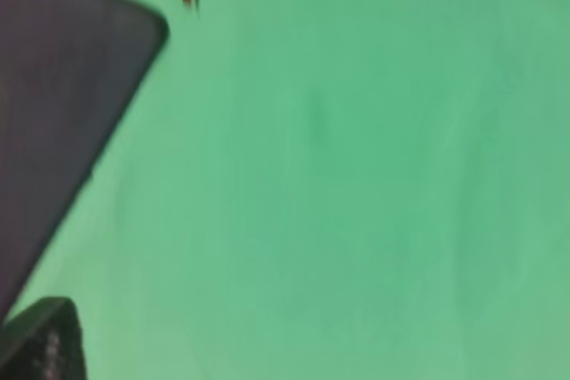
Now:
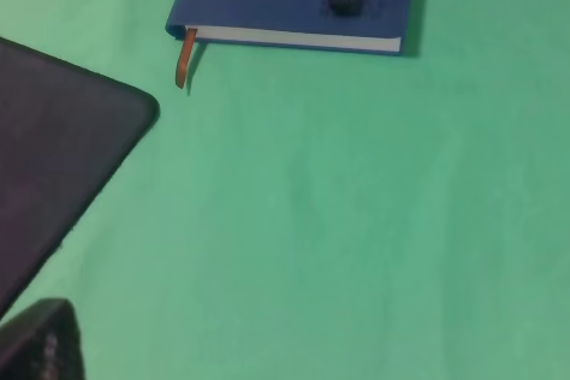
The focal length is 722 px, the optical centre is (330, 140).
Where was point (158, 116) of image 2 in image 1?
[168, 36]
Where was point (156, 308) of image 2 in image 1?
[190, 248]
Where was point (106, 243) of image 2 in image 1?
[134, 181]
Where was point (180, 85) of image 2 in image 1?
[188, 0]
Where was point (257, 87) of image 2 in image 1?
[269, 3]
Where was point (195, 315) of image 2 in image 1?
[226, 256]
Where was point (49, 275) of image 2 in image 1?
[85, 213]
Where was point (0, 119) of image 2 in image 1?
[6, 41]
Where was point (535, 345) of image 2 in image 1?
[537, 289]
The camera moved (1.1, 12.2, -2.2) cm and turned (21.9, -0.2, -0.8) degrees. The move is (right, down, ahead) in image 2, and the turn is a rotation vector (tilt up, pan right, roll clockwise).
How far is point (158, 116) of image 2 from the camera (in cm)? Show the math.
Same point in image 1: (168, 36)
Lens distortion: small
Corrected for the turn = (168, 36) rotated by (-21.9, 0.2, 0.8) degrees = (167, 314)
Parallax in y = 314 - 116 = 198 px
Pixels from centre = 314 - 140 = 174 px
Depth = (focal length * move down - pixels from centre * move ahead) / parallax = (722 * 12.2 - 174 * (-2.2)) / 198 = (8808.4 - (-382.8)) / 198 = 9191.2 / 198 = 46.4 cm
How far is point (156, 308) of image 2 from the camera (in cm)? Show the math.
Same point in image 1: (190, 248)
Lens distortion: small
Corrected for the turn = (190, 248) rotated by (-21.9, 0.2, 0.8) degrees = (169, 561)
Parallax in y = 561 - 308 = 253 px
Pixels from centre = 561 - 140 = 421 px
Depth = (focal length * move down - pixels from centre * move ahead) / parallax = (722 * 12.2 - 421 * (-2.2)) / 253 = (8808.4 - (-926.2)) / 253 = 9734.6 / 253 = 38.5 cm
